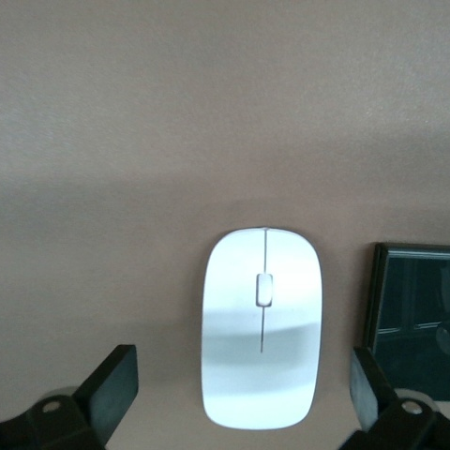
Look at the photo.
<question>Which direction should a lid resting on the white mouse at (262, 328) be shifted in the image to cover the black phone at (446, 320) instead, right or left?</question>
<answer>right</answer>
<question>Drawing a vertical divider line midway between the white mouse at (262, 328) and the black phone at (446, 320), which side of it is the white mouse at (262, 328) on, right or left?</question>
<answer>left</answer>
